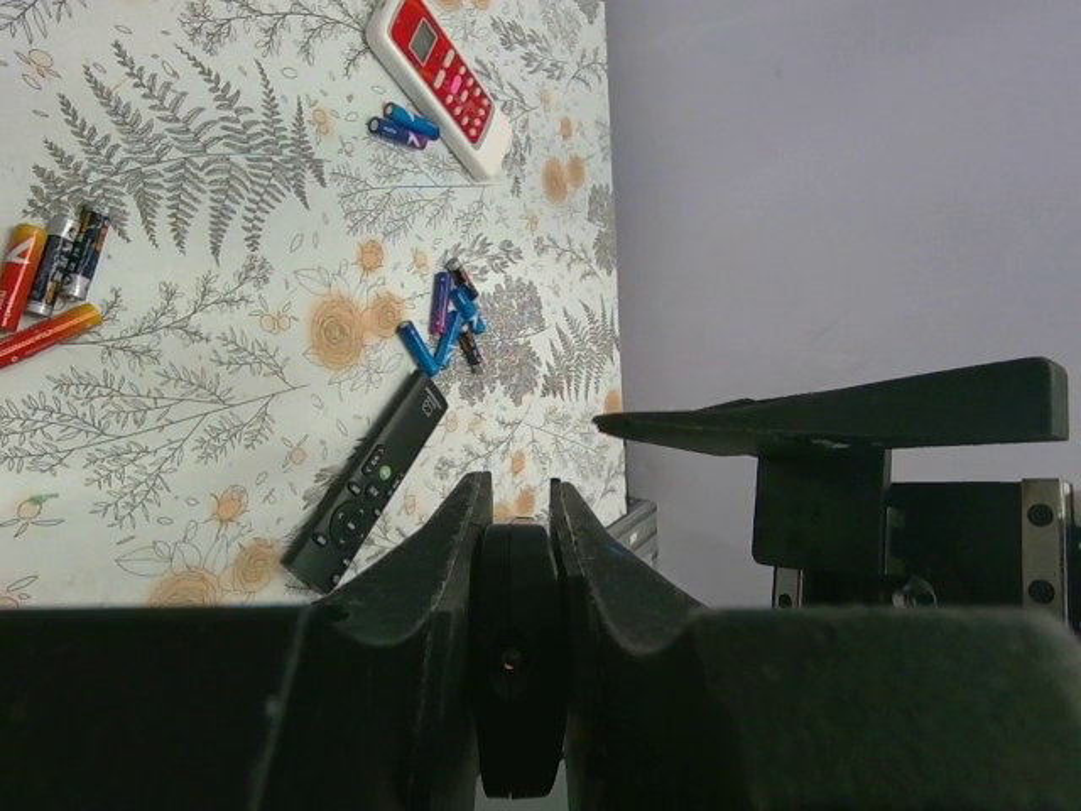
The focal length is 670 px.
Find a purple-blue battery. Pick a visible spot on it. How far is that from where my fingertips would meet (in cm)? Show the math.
Where the fingertips would meet: pixel (521, 491), depth: about 14.9 cm
Purple-blue battery: pixel (411, 337), depth: about 43.9 cm
Forward = object depth - fingertip depth = 43.9 - 14.9 = 29.0 cm
Right of the fingertips: about -7.5 cm
Down from the fingertips: about -6.7 cm
Straight-line distance = sqrt(forward^2 + right^2 + down^2) = sqrt(29.0^2 + (-7.5)^2 + (-6.7)^2) = 30.7 cm
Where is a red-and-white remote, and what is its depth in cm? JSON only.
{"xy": [414, 49], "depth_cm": 41.5}
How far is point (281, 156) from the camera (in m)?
0.360
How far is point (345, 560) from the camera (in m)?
0.392
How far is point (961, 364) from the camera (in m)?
0.578
